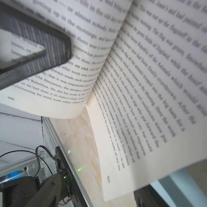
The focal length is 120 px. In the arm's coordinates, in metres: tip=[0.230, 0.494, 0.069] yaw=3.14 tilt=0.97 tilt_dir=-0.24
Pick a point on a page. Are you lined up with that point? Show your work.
Page: at (147, 107)
Spot straight below the gripper: (134, 153)
Offset right in the picture ≈ 0.011 m
Offset up in the picture ≈ 0.048 m
Picture right, in the arm's axes = (cos(yaw), sin(yaw)) = (cos(3.14), sin(3.14)) = (-1.000, 0.002)
Picture up, in the arm's axes = (-sin(yaw), cos(yaw)) = (-0.002, -1.000)
Move = offset right × picture right + offset up × picture up = 0.011 × (-1.000, 0.002) + 0.048 × (-0.002, -1.000) = (-0.011, -0.048) m
New position = tip + move = (0.230, 0.494) + (-0.011, -0.048) = (0.219, 0.446) m
Distance to move = √((-0.011)² + (-0.048)²) = 0.049 m
Lined up (within 0.02 m)? 0.049 ≥ 0.02, so no
